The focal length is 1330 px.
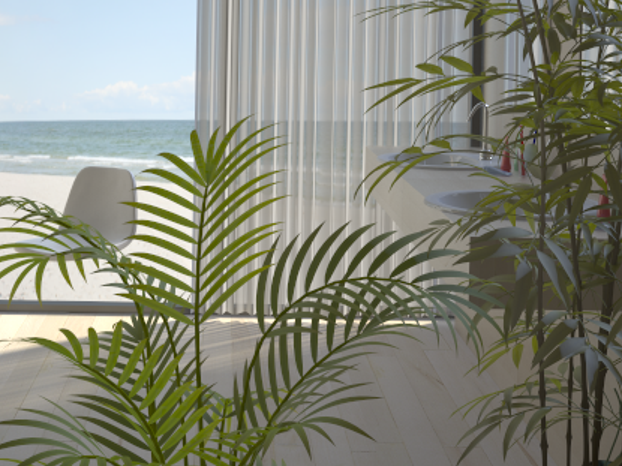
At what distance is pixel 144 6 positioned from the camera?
1577 cm

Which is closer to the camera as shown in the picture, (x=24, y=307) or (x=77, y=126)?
(x=24, y=307)

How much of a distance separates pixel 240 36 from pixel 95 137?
34.8ft

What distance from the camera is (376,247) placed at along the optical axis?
583cm

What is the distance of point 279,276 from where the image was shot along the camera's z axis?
2.16 metres

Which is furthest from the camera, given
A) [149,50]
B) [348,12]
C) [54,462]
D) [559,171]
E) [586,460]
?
[149,50]

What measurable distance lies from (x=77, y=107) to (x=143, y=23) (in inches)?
50.8

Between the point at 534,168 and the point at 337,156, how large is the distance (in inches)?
131

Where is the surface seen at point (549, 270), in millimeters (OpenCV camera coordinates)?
(332, 49, 1898)

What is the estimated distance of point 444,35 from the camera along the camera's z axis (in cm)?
573

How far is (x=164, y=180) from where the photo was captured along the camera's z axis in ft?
52.9

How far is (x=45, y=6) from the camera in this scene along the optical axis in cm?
1564

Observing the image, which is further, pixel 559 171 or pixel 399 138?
pixel 399 138

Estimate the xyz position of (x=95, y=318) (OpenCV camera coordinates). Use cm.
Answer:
(-93, 36, 580)

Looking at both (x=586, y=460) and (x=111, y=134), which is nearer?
(x=586, y=460)

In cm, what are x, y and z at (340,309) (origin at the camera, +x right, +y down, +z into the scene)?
(13, 32, 583)

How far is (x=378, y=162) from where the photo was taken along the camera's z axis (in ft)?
17.0

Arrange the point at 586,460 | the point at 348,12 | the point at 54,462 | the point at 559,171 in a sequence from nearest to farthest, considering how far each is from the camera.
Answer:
the point at 54,462 < the point at 586,460 < the point at 559,171 < the point at 348,12

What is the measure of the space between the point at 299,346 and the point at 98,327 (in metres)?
3.54

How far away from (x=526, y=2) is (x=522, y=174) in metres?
0.70

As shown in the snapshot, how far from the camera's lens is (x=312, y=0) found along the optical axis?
5640mm

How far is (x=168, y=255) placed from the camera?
16265 mm

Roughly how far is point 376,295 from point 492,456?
2.21m
